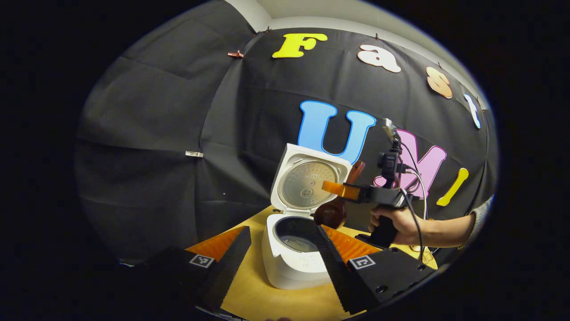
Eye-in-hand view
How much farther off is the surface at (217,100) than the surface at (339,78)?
108 millimeters

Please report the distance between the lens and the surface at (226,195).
783 millimeters

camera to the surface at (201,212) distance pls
682 millimeters

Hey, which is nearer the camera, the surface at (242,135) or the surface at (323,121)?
The surface at (323,121)

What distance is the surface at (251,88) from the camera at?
655 millimeters

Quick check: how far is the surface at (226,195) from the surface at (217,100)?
616 millimeters

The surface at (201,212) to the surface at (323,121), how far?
845 millimeters

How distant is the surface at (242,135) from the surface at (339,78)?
591 millimeters

